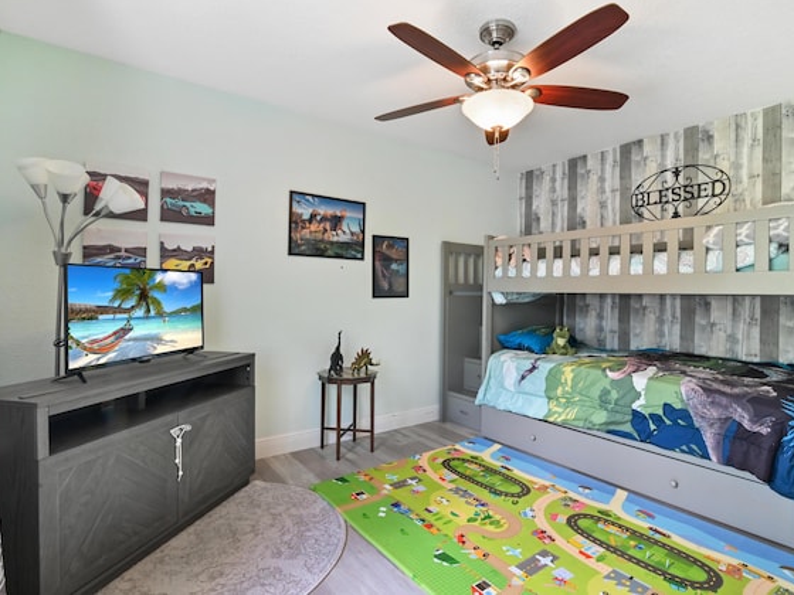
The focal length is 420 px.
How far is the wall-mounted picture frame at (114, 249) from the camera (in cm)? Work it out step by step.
Opposite edges: (81, 244), (147, 248)
Actual size: about 37.8 cm
Size in the image = sqrt((147 - 81)^2 + (248 - 244)^2) = 66 px
Distance = focal length * actual size / size in the image = 420 * 37.8 / 66 = 240.5 cm
